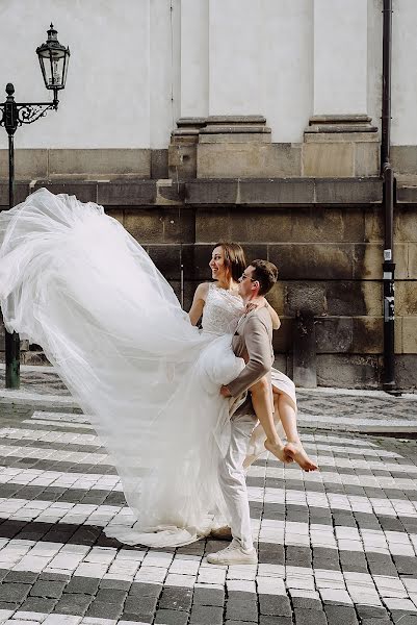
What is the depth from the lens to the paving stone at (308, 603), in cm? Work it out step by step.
Edge pixels: (292, 602), (321, 605)
True size parallel to the image plane ≈ 15.1 cm
Apparent size = √((321 - 292)² + (605 - 602)²) = 29 px
Focal length ≈ 870 px
Depth = focal length × true size / apparent size = 870 × 15.1 / 29 = 453.0 cm
